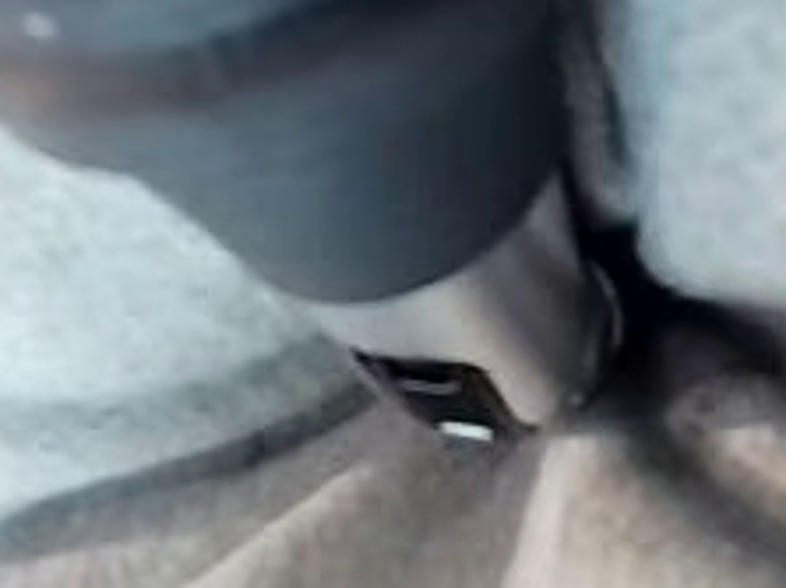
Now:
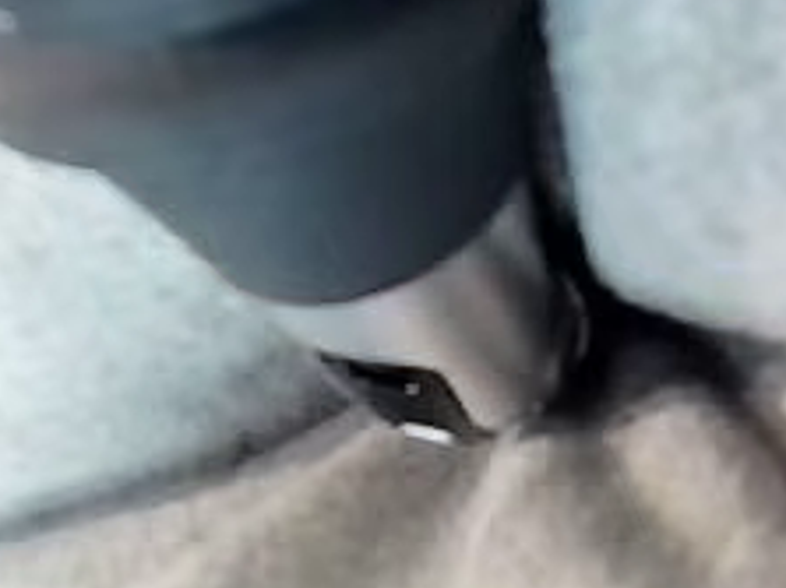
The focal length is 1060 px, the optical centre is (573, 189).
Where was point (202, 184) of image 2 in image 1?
moved
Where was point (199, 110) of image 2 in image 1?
moved
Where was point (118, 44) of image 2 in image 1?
moved
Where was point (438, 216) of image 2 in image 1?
moved
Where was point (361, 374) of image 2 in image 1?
on the gripper
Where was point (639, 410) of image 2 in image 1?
moved
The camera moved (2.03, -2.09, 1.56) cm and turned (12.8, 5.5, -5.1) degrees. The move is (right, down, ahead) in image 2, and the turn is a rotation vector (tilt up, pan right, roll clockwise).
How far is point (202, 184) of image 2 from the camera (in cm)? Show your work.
In image 1: it moved, so can't triangulate
Depth ≈ 6.8 cm
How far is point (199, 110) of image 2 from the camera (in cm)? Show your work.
In image 1: it moved, so can't triangulate
Depth ≈ 6.4 cm
